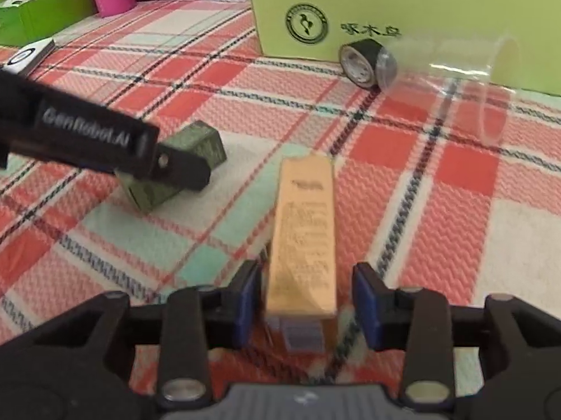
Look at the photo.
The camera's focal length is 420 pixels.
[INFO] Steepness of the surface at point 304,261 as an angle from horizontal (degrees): 2 deg
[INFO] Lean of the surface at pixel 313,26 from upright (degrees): 2 deg
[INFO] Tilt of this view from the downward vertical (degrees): 45 deg
